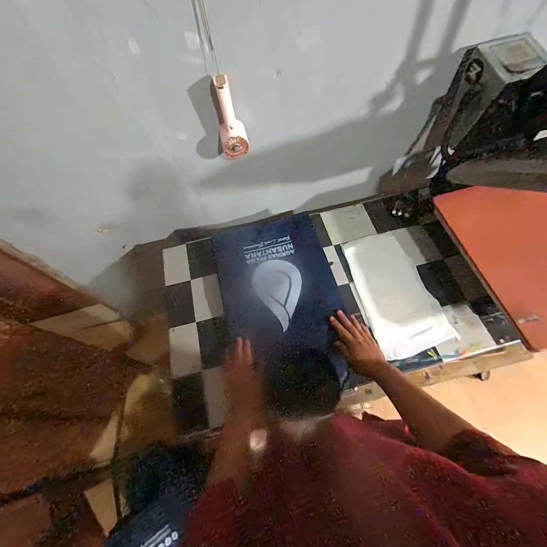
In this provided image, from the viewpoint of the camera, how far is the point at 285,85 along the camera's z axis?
2.018 feet

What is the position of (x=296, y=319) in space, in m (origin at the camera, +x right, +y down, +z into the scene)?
(0.058, 0.115, 0.705)

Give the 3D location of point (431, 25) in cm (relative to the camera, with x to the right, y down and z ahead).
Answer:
(32.8, -51.6, 58.5)

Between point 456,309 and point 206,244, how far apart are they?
0.693 metres

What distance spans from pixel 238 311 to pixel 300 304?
16.2 cm

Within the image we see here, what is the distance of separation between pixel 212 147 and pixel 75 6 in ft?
1.046

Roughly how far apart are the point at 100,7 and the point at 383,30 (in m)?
0.515

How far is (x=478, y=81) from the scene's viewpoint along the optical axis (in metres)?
0.632

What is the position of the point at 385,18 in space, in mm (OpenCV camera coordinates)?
(218, -499, 548)

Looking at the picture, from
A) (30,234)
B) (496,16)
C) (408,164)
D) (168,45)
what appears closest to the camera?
(168,45)

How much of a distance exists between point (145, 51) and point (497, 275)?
1.263 metres

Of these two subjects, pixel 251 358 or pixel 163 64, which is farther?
pixel 251 358

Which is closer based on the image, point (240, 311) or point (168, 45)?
point (168, 45)

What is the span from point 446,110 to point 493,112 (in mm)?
119

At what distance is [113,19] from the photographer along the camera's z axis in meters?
0.461

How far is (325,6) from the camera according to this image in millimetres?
518

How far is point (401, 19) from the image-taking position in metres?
0.555

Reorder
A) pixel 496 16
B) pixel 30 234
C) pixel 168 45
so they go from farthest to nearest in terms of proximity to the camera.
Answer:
pixel 30 234 → pixel 496 16 → pixel 168 45

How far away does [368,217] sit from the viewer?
2.810ft

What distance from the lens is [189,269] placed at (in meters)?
0.811

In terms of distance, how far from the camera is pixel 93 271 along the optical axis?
3.167ft

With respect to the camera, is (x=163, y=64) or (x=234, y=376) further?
(x=234, y=376)

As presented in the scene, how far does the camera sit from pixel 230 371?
67.1cm
